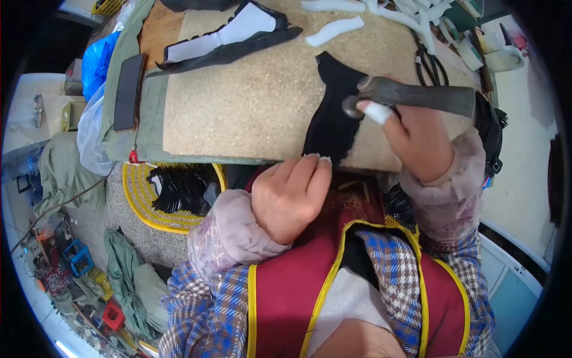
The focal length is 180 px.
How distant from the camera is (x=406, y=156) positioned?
13.2cm

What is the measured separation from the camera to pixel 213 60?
0.686 feet

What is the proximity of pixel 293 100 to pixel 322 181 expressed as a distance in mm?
142

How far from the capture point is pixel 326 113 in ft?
0.798

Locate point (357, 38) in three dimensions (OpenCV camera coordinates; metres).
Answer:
(0.127, -0.241, 0.222)

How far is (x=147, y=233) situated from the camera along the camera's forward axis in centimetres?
109.4

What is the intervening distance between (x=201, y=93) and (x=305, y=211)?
0.768ft

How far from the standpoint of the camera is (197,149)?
0.265 metres

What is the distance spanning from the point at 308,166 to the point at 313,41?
0.206 meters

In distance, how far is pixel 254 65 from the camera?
23.5 centimetres

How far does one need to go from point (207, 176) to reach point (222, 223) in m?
0.688

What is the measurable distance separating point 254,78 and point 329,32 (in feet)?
0.483

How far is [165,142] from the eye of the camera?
261 mm

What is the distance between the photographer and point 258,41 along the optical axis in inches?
8.06

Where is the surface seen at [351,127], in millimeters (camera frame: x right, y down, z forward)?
(94, -72, 230)

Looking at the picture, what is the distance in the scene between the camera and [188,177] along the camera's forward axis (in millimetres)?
849

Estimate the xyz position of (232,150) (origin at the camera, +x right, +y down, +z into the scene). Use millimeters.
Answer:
(-75, -45, 267)
